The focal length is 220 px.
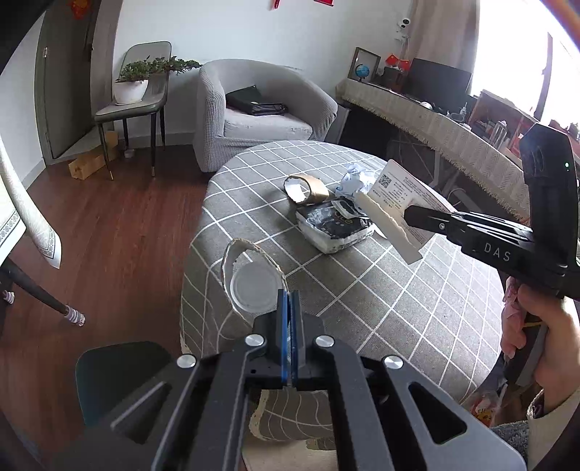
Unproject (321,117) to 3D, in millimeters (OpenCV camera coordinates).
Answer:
(176, -650, 1049)

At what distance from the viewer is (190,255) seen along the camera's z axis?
0.625 feet

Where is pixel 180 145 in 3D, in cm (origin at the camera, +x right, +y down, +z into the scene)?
(-80.4, -71.2, 142.1)

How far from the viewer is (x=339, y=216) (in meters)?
0.220

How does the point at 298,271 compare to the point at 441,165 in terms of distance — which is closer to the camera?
the point at 298,271

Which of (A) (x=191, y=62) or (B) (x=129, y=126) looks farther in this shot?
(B) (x=129, y=126)

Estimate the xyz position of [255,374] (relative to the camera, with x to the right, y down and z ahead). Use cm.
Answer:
(-1.1, 4.6, 6.6)

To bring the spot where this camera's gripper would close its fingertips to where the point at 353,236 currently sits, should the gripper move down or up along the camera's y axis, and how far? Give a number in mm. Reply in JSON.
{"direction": "up", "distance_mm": 38}

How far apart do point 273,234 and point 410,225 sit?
0.414 feet

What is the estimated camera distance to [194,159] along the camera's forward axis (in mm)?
1294

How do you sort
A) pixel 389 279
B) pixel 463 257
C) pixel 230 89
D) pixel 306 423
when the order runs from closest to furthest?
1. pixel 306 423
2. pixel 389 279
3. pixel 463 257
4. pixel 230 89

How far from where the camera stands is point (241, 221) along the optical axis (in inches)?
8.30

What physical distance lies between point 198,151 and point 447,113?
1.253 metres

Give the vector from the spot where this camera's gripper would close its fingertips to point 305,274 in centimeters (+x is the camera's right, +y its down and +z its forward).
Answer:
(1.4, -0.6, 5.3)

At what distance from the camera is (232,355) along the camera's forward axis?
0.069m

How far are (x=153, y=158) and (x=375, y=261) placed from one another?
1.272 m

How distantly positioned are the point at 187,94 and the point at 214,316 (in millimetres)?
1584

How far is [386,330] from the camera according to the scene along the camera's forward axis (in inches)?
6.22

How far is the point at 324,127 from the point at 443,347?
117.4 cm

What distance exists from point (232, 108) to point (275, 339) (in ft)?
4.310

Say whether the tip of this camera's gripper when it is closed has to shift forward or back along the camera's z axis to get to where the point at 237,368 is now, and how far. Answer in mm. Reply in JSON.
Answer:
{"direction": "back", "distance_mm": 68}

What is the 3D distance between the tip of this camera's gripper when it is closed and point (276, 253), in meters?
0.067

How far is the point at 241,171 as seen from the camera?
0.912 feet

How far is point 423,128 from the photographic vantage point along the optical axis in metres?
0.857

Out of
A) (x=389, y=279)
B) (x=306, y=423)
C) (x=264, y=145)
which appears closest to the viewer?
(x=306, y=423)

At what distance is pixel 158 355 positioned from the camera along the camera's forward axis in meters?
0.300

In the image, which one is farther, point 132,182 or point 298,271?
point 132,182
